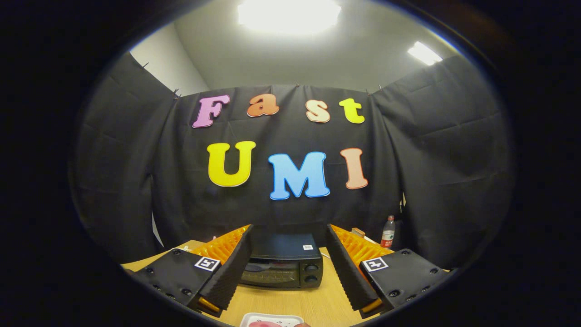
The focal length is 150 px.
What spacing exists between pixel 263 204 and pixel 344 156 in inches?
24.34

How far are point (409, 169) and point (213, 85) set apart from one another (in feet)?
12.90

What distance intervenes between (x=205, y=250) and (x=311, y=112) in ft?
3.62

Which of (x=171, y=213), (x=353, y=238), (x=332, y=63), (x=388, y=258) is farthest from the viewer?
(x=332, y=63)

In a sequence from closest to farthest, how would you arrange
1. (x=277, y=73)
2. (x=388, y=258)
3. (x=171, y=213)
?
(x=388, y=258)
(x=171, y=213)
(x=277, y=73)

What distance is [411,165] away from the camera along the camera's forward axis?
0.73 meters

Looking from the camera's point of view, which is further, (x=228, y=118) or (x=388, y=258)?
(x=228, y=118)

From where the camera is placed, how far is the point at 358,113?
1.05 meters

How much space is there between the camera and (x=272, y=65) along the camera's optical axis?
2.12 metres

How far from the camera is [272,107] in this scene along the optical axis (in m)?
1.03

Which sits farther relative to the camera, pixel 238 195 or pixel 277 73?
pixel 277 73

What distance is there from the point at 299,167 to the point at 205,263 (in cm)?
85.3

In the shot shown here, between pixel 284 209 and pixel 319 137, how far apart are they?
571mm

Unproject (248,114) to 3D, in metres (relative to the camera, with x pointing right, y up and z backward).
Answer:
(-0.339, 0.467, -1.002)

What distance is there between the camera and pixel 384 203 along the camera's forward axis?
84.4 centimetres

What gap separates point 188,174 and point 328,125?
1.07 meters

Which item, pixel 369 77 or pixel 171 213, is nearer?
pixel 171 213

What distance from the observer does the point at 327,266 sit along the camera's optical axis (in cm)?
49.9

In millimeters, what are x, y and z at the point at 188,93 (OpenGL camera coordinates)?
(-2016, 1662, -1912)

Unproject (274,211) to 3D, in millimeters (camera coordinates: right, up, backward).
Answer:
(-113, -283, -832)

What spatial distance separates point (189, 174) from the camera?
846 mm

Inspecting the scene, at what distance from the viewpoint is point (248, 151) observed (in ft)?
3.02

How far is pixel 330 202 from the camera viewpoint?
0.86 m
